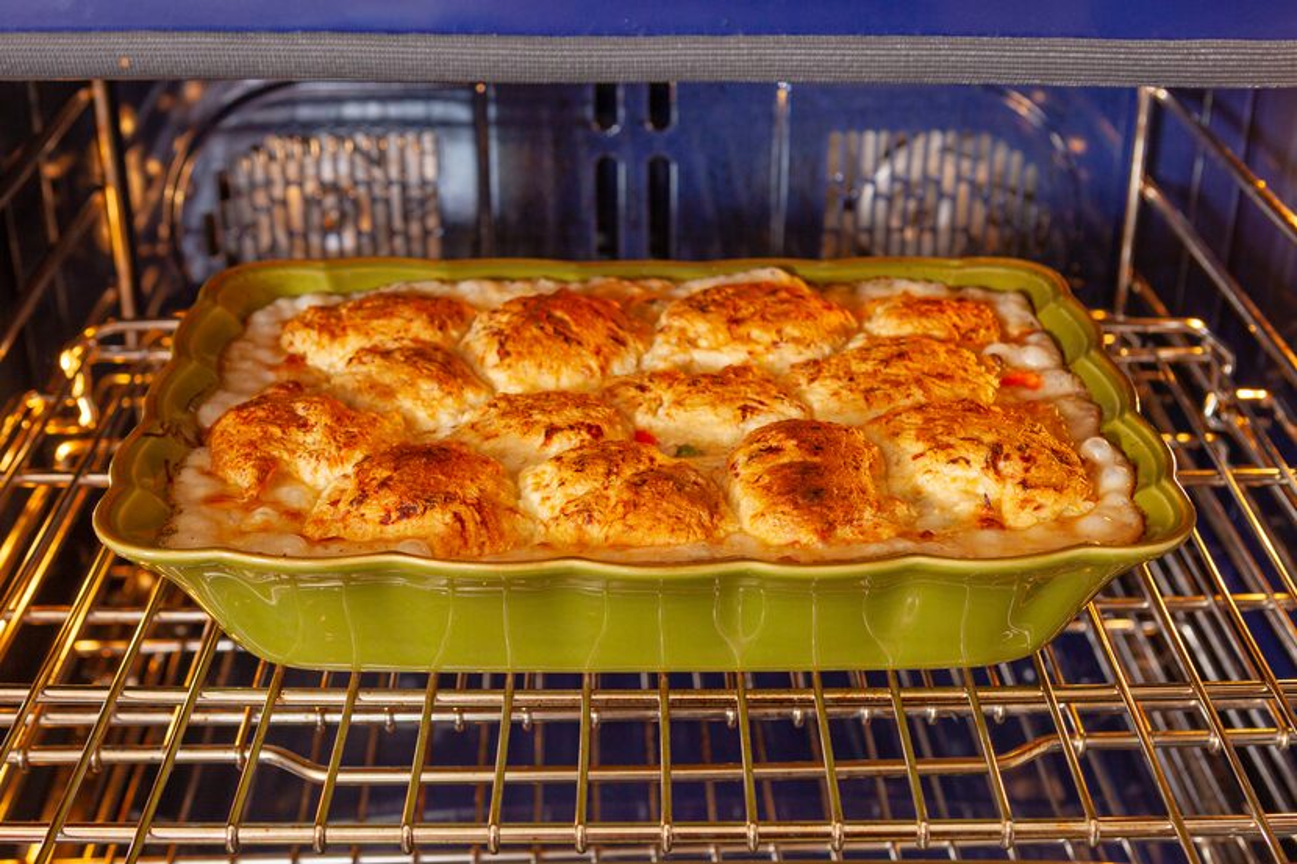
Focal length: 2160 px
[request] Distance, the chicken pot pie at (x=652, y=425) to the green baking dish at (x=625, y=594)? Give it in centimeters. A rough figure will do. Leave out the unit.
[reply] 11
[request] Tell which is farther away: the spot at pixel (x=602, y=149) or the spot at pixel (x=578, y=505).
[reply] spot at pixel (x=602, y=149)
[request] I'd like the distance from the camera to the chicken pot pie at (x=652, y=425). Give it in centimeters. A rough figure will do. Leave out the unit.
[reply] 80
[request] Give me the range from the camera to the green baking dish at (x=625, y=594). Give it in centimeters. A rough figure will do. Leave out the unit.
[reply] 70
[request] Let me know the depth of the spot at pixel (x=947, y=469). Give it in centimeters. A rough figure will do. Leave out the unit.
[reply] 75
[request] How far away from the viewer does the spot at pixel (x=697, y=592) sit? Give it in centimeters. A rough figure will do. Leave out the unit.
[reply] 70
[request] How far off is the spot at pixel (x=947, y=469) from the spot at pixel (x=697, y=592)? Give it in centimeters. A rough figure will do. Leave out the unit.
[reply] 11
